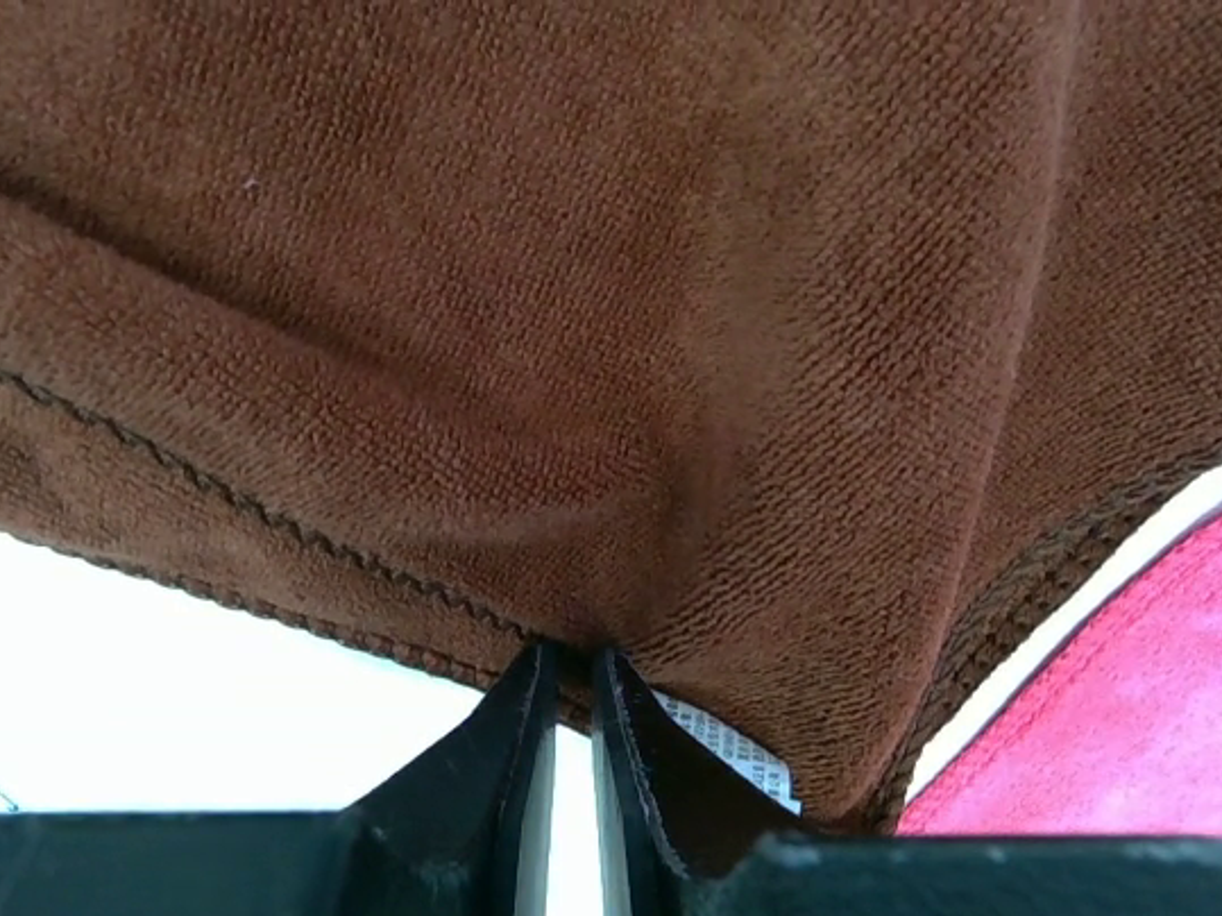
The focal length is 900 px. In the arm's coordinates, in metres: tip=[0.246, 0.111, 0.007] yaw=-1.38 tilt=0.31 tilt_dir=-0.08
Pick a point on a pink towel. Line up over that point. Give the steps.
Pink towel: pixel (1148, 731)
Spot straight below the gripper: (572, 665)
Offset right in the picture ≈ 0.113 m
Offset up in the picture ≈ -0.027 m
Picture right, in the arm's axes = (cos(yaw), sin(yaw)) = (cos(-1.38), sin(-1.38)) = (0.190, -0.982)
Picture up, in the arm's axes = (-sin(yaw), cos(yaw)) = (0.982, 0.190)
Move = offset right × picture right + offset up × picture up = 0.113 × (0.190, -0.982) + (-0.027) × (0.982, 0.190) = (-0.005, -0.116) m
New position = tip + move = (0.246, 0.111) + (-0.005, -0.116) = (0.241, -0.005) m
Distance to move = √((-0.005)² + (-0.116)²) = 0.116 m
Already lined up (within 0.02 m)? 0.116 ≥ 0.02, so no
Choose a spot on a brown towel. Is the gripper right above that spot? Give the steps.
Brown towel: pixel (756, 345)
Spot straight below the gripper: (572, 665)
Offset right in the picture ≈ 0.022 m
Offset up in the picture ≈ 0.060 m
Picture right, in the arm's axes = (cos(yaw), sin(yaw)) = (cos(-1.38), sin(-1.38)) = (0.190, -0.982)
Picture up, in the arm's axes = (-sin(yaw), cos(yaw)) = (0.982, 0.190)
Move = offset right × picture right + offset up × picture up = 0.022 × (0.190, -0.982) + 0.060 × (0.982, 0.190) = (0.063, -0.010) m
New position = tip + move = (0.246, 0.111) + (0.063, -0.010) = (0.309, 0.101) m
Distance to move = √(0.063² + (-0.010)²) = 0.064 m
Lined up (within 0.02 m)? 0.064 ≥ 0.02, so no
